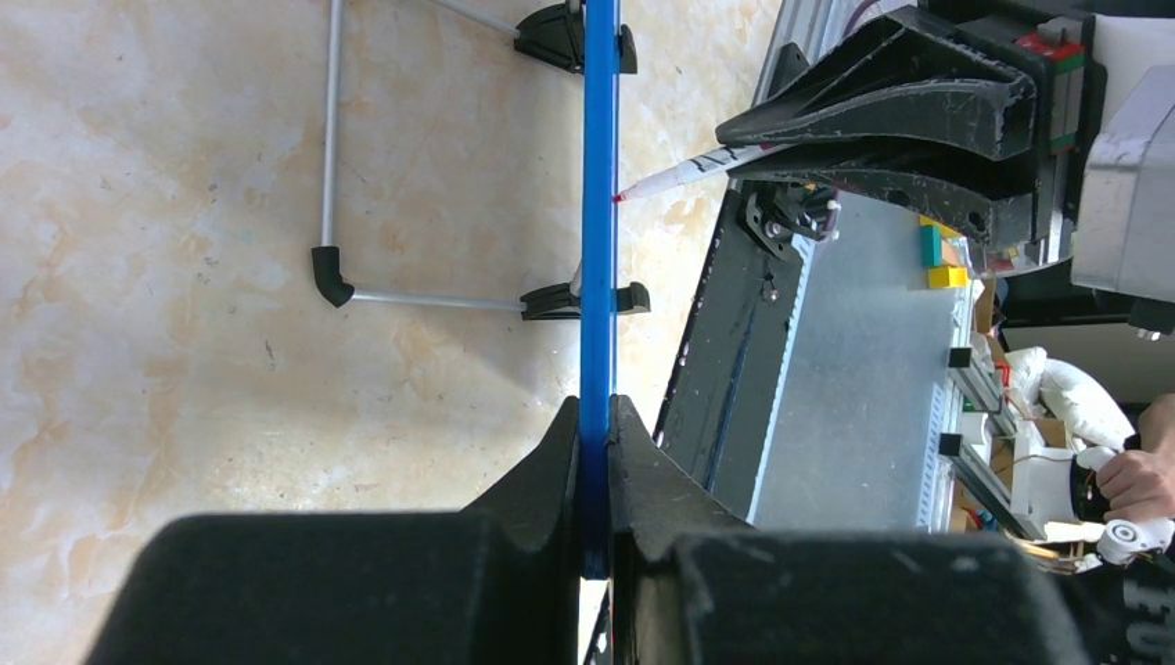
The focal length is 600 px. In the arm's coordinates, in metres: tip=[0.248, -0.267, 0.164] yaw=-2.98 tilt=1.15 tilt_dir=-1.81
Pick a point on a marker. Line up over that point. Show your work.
Marker: at (719, 160)
Going straight down, the gripper lands at: (367, 407)
Offset right in the picture ≈ 0.107 m
Offset up in the picture ≈ 0.109 m
Picture right, in the arm's axes = (cos(yaw), sin(yaw)) = (cos(-2.98), sin(-2.98)) = (-0.987, -0.161)
Picture up, in the arm's axes = (-sin(yaw), cos(yaw)) = (0.161, -0.987)
Move = offset right * picture right + offset up * picture up = 0.107 * (-0.987, -0.161) + 0.109 * (0.161, -0.987) = (-0.088, -0.125) m
Goal = tip + move = (0.248, -0.267) + (-0.088, -0.125) = (0.160, -0.392) m
Length of the move = sqrt((-0.088)^2 + (-0.125)^2) = 0.153 m
Already lined up (within 0.02 m)? 0.153 >= 0.02, so no
